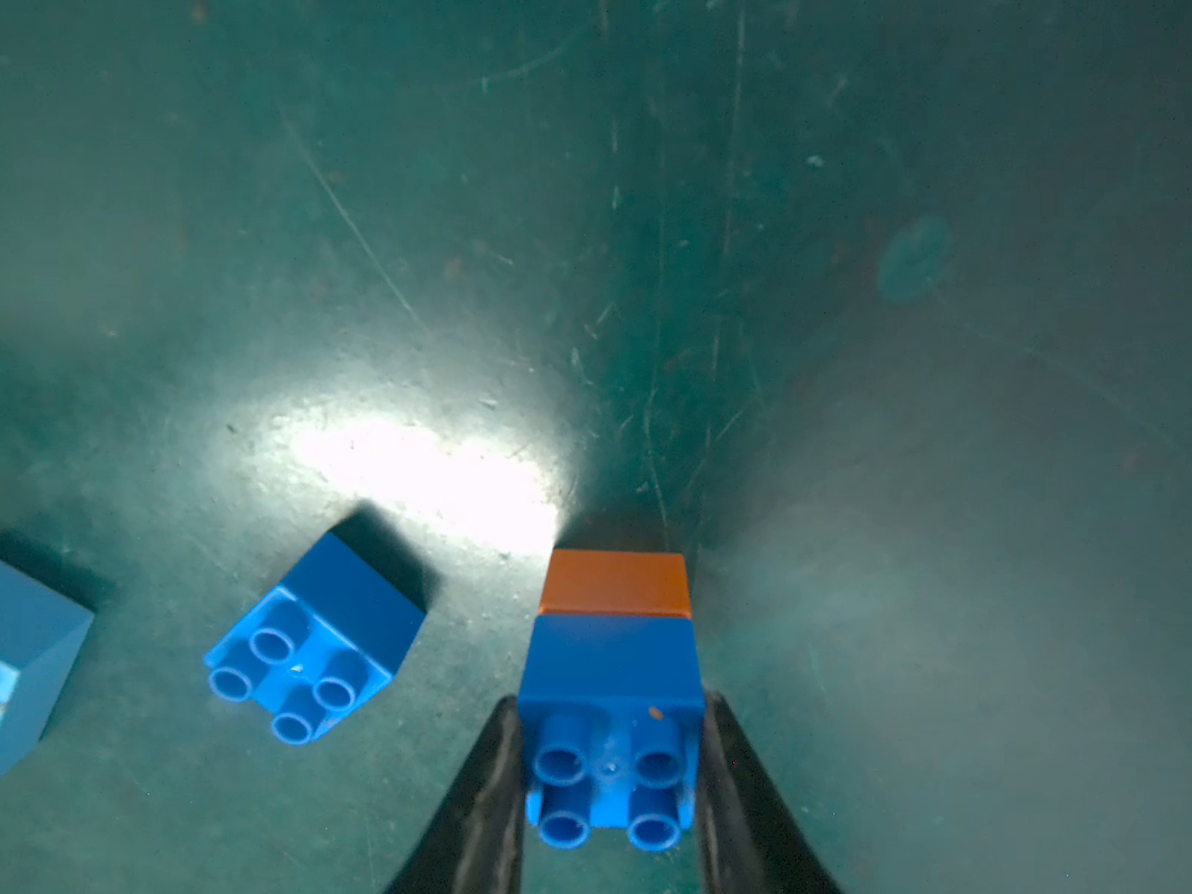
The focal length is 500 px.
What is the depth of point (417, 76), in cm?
9.0
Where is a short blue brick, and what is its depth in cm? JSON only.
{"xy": [610, 669], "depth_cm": 8.9}
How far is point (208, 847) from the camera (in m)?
0.174
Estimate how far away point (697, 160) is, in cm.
9.2
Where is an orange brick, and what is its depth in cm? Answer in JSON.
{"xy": [614, 582], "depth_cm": 11.0}
